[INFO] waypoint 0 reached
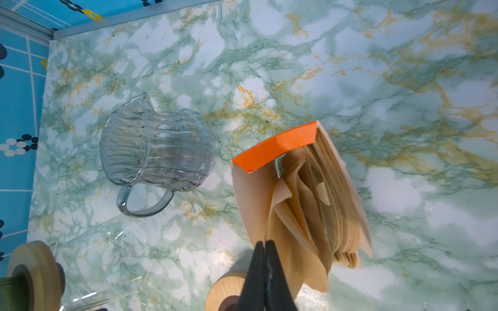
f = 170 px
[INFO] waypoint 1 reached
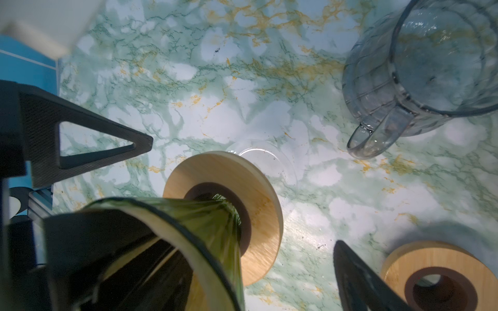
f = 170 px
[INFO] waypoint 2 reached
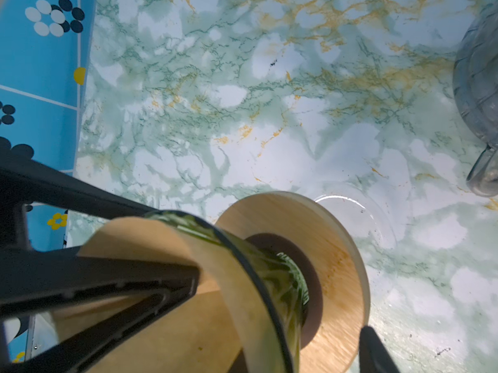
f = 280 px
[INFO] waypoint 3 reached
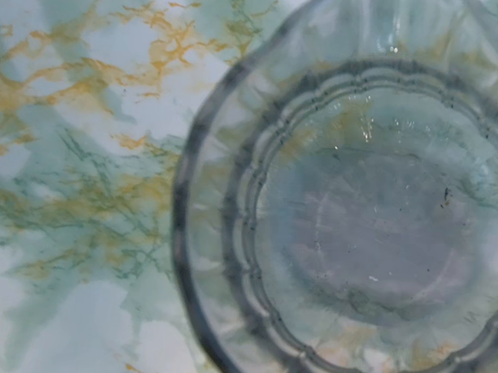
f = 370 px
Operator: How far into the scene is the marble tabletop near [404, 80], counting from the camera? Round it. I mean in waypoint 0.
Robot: 7 in
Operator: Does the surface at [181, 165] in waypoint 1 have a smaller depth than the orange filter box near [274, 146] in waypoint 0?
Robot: No
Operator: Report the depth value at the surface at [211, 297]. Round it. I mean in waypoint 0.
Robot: 8 in
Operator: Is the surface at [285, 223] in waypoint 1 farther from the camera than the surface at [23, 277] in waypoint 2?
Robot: Yes
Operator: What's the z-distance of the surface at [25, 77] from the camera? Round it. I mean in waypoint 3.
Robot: 9 in
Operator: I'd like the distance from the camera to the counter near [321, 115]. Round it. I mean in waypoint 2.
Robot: 10 in
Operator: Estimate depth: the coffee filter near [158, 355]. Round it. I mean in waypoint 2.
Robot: 5 in
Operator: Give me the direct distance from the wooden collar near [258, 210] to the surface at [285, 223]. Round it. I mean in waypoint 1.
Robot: 6 in
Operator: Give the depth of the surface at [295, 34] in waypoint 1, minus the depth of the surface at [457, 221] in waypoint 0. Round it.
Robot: 2 in
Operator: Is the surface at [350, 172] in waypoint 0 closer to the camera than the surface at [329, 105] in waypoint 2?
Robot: Yes
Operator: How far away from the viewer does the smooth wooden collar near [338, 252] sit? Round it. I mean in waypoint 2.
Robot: 5 in
